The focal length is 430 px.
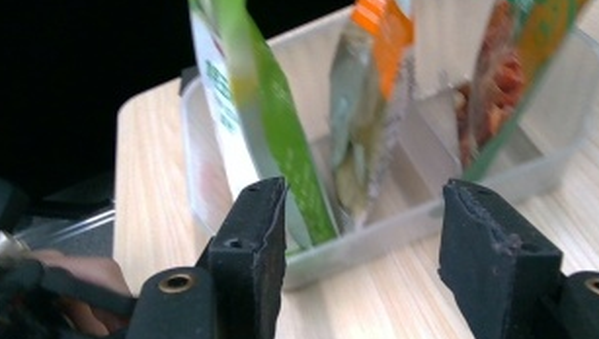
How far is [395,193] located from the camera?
0.31m

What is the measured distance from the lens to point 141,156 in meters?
0.42

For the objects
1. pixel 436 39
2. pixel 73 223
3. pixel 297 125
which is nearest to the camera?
pixel 297 125

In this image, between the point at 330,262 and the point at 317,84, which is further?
the point at 317,84

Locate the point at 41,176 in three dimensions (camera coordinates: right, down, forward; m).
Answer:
(-0.683, 0.019, 1.161)

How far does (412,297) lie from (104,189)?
4.292 feet

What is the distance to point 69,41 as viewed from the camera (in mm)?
908

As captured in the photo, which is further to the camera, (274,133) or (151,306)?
(274,133)

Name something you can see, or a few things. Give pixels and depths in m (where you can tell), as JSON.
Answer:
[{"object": "green-and-orange bag", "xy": [519, 41], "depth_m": 0.210}, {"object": "clear plastic bin", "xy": [555, 154]}, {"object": "white-and-orange sachet", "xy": [373, 71], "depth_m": 0.228}, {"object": "green-and-white pouch", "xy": [246, 108]}]

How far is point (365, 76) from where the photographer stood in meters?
0.24

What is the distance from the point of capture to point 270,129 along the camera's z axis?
221 mm

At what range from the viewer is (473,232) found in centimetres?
8.3

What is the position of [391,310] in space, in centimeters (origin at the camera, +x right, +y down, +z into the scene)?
(5.7, 8.7, 25.7)

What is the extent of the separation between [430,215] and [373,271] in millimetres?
58

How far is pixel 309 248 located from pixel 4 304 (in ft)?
0.47

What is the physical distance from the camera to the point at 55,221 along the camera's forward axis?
1386mm

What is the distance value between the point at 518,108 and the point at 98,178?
1.33 metres

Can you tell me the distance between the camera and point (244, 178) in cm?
24.2
